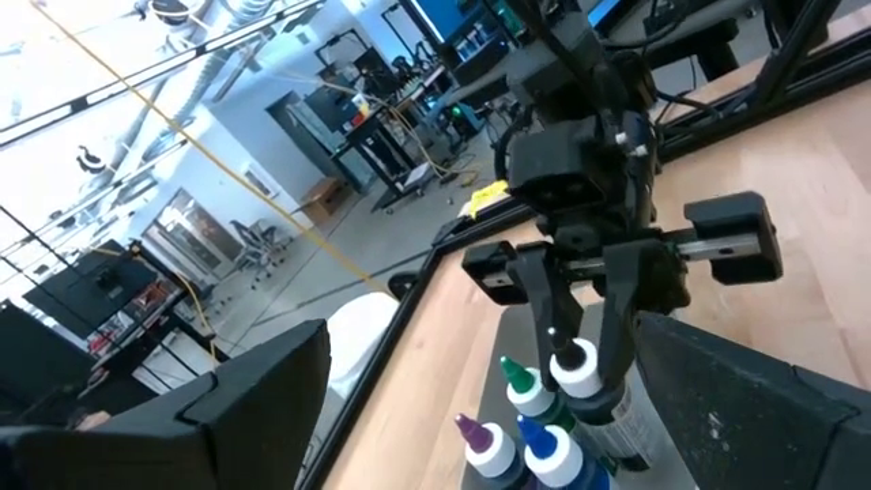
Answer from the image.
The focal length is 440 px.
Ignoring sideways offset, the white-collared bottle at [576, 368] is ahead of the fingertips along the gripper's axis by 9.8 cm.
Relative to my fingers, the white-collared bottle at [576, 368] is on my right.
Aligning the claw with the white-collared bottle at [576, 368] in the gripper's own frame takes 6.1 cm right and 8.1 cm down.
